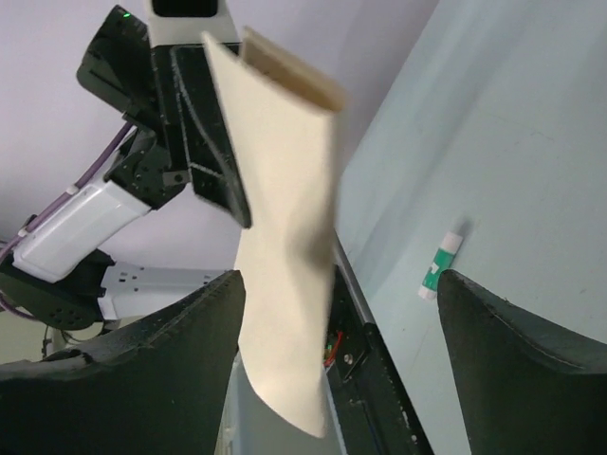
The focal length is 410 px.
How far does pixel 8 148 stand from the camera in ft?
2.369

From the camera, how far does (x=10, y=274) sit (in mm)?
466

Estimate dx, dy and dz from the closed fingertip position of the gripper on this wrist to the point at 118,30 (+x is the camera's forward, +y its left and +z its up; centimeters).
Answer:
(17.6, 15.5, 16.9)

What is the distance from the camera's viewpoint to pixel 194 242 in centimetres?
89.1

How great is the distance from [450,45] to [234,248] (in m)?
0.590

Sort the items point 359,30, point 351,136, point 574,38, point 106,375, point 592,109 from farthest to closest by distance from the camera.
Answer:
point 351,136 > point 359,30 > point 574,38 > point 592,109 > point 106,375

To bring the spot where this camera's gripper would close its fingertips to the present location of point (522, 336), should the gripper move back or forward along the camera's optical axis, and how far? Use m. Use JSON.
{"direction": "back", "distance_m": 0.068}

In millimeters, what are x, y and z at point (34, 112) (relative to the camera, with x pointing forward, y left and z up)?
(698, 433, 186)

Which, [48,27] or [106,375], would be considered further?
[48,27]

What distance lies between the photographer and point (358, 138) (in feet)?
2.704

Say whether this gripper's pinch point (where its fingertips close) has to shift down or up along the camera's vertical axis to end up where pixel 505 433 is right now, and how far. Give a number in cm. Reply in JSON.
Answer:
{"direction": "down", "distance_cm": 2.7}

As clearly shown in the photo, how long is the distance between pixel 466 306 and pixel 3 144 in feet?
2.719

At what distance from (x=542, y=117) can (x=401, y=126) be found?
274 millimetres

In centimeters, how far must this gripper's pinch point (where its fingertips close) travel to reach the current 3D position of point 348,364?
45.4

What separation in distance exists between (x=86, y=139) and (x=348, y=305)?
0.531 metres

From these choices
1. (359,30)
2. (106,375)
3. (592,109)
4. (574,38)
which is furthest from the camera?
(359,30)

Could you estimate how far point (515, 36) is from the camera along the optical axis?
1.524 feet

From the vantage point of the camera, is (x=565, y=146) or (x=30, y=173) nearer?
(x=565, y=146)

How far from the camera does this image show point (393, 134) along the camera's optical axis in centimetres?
66.8

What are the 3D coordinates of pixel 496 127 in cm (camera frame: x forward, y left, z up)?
(44.8, -22.1, 11.5)

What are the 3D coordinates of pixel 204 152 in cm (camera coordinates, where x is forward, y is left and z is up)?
(27.6, 6.4, 5.0)

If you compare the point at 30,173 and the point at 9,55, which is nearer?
the point at 9,55

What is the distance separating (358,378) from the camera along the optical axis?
541 millimetres

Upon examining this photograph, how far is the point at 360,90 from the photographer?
774mm

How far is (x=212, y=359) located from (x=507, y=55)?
0.506m

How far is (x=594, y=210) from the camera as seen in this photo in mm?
315

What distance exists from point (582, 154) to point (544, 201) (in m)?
0.051
